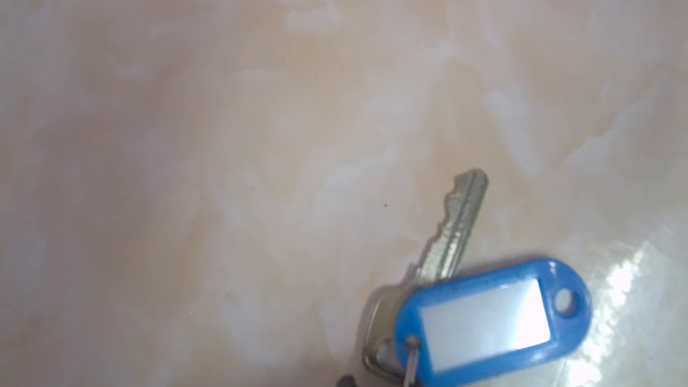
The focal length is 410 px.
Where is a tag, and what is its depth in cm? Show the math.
Pixel: (496, 322)
Endpoints: (397, 349), (590, 298)
Apparent span = √((590 - 397)² + (349 - 298)²) = 200 px
Actual span ≈ 4.8 cm
Distance from the camera = focal length · actual span / apparent span = 410 · 4.8 / 200 = 9.8 cm
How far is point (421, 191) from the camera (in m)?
0.105
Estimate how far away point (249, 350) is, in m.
0.101
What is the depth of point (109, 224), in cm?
10.4
